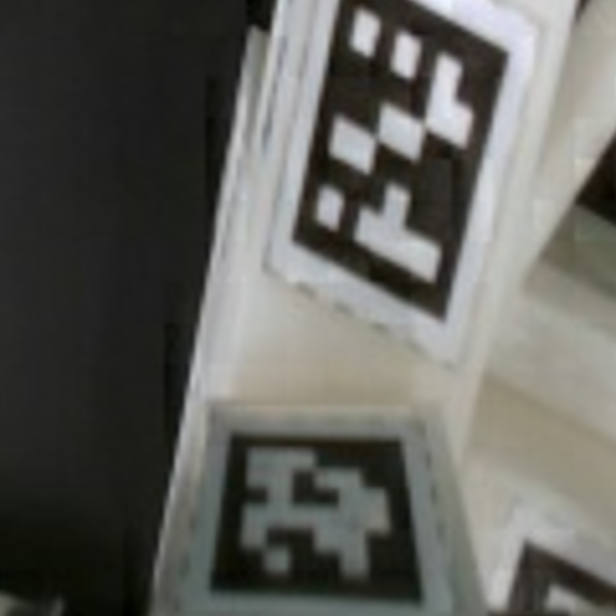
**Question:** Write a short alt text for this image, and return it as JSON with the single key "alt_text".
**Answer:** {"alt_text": "Blurry close-up of black and white fiducial markers on pale surfaces beside a dark area"}

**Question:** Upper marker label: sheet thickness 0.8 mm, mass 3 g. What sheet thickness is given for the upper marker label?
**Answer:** 0.8 mm

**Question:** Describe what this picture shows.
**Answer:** A blurry close-up shows black and white square-patterned markers on pale surfaces, with a dark area filling the left side.

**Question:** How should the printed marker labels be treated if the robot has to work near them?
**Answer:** Avoid covering, scratching or bending them.

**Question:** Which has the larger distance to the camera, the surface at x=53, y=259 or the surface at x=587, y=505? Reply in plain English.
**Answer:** The surface at x=53, y=259, by depth.

